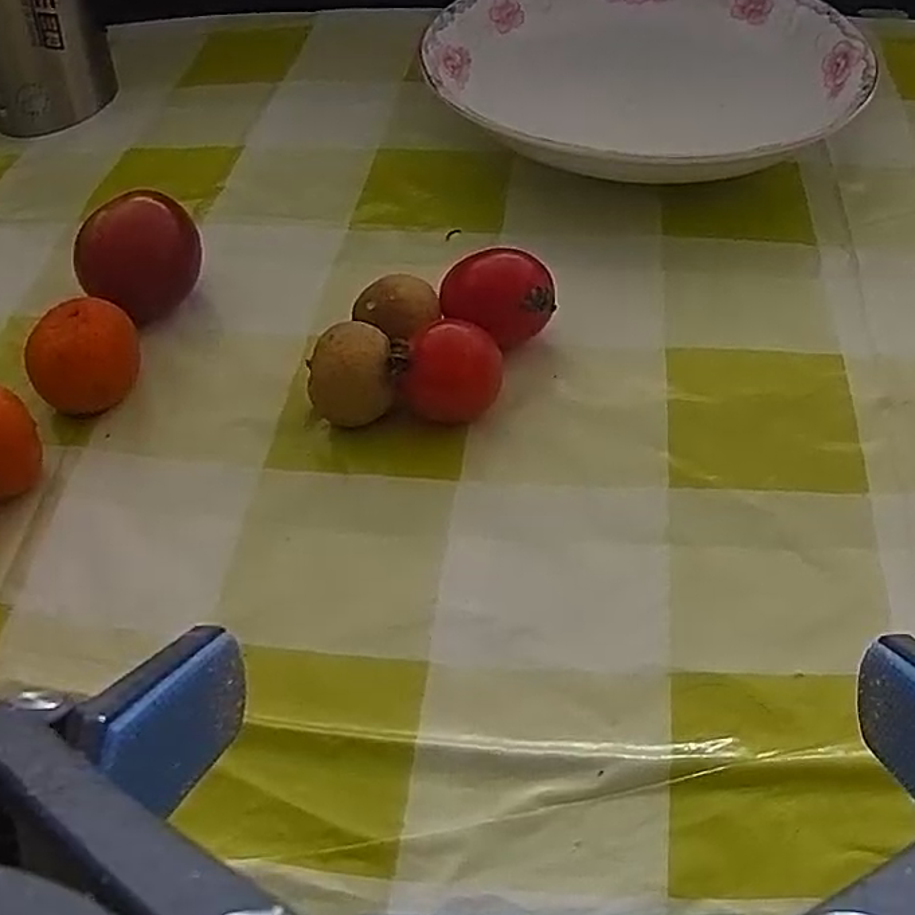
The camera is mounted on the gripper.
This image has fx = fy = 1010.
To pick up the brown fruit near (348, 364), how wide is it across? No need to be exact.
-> 24 mm
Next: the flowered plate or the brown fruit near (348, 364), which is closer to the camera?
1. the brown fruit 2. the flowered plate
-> 1.
